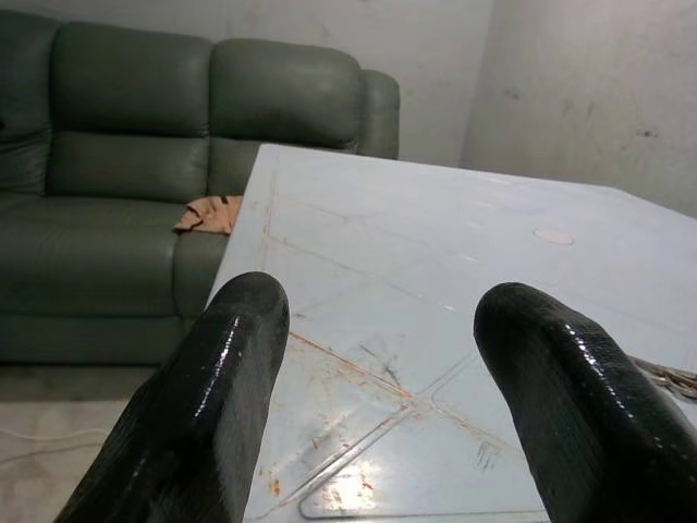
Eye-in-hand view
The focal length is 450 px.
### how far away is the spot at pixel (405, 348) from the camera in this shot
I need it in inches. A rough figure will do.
12 inches

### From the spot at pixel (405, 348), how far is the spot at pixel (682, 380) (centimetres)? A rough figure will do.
19 centimetres

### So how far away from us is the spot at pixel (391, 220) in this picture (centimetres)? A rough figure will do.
55 centimetres

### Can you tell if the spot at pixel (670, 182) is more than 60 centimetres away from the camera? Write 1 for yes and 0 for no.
1

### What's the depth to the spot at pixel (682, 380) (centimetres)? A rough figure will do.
30 centimetres

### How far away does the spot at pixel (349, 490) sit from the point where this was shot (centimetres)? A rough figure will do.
19 centimetres

